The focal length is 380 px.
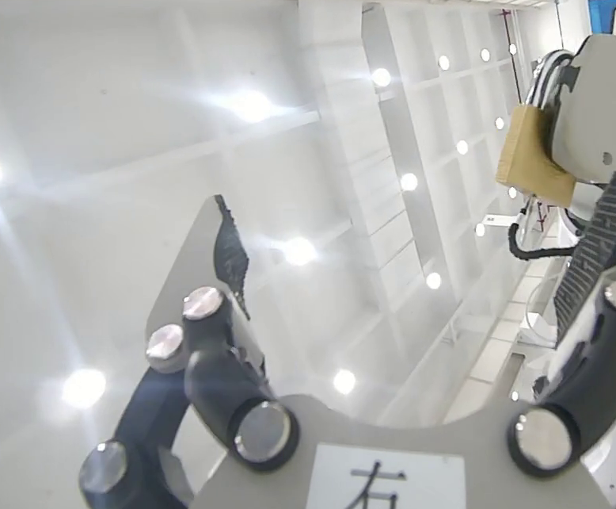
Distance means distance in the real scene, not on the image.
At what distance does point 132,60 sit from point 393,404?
493.9 cm

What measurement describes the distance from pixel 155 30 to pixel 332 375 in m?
4.135

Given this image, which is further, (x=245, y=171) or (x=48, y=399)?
(x=245, y=171)

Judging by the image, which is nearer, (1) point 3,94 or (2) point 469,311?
(1) point 3,94

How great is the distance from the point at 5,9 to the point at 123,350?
2868mm

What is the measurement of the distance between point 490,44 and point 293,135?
14.797ft

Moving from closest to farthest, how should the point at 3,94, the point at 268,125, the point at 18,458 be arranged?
1. the point at 3,94
2. the point at 18,458
3. the point at 268,125

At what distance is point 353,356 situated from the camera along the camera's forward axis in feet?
16.156

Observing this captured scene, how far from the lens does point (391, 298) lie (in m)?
5.150

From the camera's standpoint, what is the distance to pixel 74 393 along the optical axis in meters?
3.595

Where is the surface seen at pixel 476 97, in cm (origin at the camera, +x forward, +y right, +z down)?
(567.5, 287.9, -264.4)

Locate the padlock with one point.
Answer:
[529, 158]

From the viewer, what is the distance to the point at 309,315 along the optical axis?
15.413ft

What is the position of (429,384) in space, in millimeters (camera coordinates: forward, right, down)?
(5539, 1772, 1870)

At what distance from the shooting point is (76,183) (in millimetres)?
3326

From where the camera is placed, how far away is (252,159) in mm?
4074

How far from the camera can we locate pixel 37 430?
3.475 m

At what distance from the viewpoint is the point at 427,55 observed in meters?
5.030
